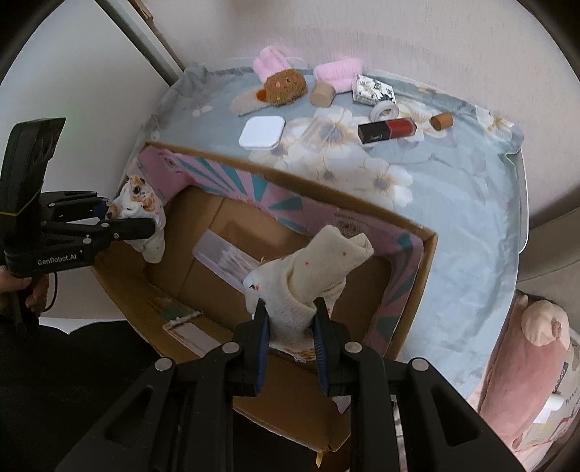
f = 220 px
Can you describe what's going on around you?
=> I'm holding a crumpled white item over an open brown box with a patterned lining, while another black gripper at the left holds a second pale item. Behind the box, a table with a blue floral covering has a scatter of small objects on it, including pink pieces, a white rounded square and a red and black cylinder.
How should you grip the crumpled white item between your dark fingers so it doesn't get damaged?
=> Gently, with a light squeeze
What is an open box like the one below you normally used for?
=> It is normally used for holding, storing or carrying things.
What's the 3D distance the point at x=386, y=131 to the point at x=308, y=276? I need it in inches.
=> around 9.0in
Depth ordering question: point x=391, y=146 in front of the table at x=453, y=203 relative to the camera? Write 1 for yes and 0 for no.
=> 0
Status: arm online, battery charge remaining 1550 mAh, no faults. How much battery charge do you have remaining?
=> 1550 mAh
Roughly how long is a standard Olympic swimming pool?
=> 50 metres
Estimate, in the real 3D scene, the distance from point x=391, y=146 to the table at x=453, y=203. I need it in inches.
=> around 4.2in
